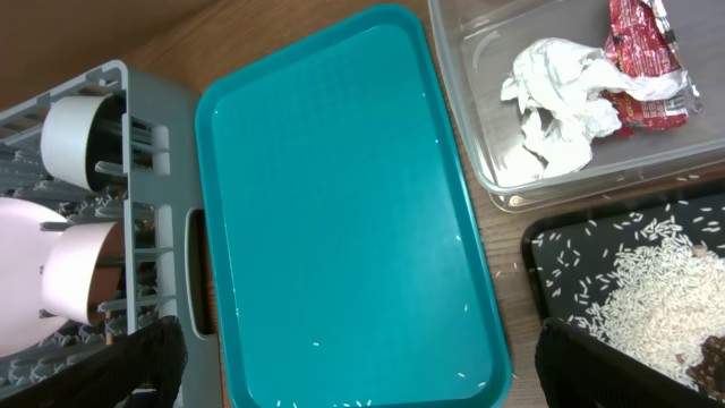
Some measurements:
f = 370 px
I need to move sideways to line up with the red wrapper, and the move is 0.21 m right.
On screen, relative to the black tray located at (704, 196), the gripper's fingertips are lower.
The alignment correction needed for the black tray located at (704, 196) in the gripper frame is 0.26 m right and 0.04 m down.
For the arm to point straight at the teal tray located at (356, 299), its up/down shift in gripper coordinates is 0.18 m down.
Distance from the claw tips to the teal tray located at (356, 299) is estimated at 0.29 m.
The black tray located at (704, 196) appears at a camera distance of 0.28 m.
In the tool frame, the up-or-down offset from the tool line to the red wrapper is 0.06 m up.
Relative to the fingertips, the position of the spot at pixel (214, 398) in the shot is lower.
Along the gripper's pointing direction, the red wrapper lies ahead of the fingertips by 0.23 m.
